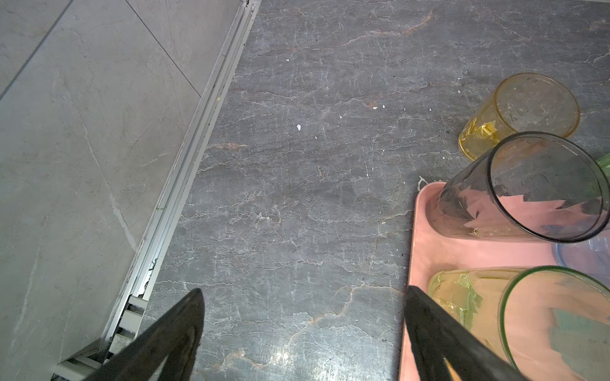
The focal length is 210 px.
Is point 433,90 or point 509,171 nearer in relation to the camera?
point 509,171

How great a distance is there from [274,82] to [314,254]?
0.29 m

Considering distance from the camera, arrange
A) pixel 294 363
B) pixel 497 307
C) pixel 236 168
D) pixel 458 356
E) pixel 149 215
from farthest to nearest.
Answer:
1. pixel 149 215
2. pixel 236 168
3. pixel 294 363
4. pixel 497 307
5. pixel 458 356

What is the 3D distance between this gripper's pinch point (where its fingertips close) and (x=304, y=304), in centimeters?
21.3

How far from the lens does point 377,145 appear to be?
33.6cm

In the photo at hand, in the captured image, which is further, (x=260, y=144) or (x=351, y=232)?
(x=260, y=144)

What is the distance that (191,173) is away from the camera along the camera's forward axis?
0.35 m

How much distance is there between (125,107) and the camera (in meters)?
0.31

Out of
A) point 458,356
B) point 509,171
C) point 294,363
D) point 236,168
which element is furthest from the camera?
point 236,168

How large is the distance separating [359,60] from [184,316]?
16.55 inches

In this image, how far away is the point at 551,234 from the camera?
0.559 ft

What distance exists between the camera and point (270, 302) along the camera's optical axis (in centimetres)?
28.6

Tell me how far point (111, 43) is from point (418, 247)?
0.47 m

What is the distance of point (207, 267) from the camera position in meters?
0.31

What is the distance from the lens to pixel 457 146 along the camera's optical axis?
0.32 metres

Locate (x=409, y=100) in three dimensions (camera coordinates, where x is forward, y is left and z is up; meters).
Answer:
(0.352, -0.173, 0.124)

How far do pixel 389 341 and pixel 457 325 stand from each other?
24.3 cm

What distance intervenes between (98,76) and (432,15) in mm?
540

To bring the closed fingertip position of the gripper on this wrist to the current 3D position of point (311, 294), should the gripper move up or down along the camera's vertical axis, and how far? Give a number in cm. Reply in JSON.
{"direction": "down", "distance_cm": 9.0}

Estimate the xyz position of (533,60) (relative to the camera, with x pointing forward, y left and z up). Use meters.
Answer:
(0.353, -0.380, 0.187)

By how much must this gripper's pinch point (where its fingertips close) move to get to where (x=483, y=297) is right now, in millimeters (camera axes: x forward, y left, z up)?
(73, -141, -35)

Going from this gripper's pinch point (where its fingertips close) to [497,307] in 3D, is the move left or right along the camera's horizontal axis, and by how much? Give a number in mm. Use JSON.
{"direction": "right", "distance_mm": 134}

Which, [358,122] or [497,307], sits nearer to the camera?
[497,307]

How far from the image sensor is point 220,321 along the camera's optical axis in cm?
28.5

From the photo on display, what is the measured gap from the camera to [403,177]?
31.7cm

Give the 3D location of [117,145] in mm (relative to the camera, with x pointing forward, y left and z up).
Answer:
(306, 269, 48)

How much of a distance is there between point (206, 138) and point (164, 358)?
1.138 ft
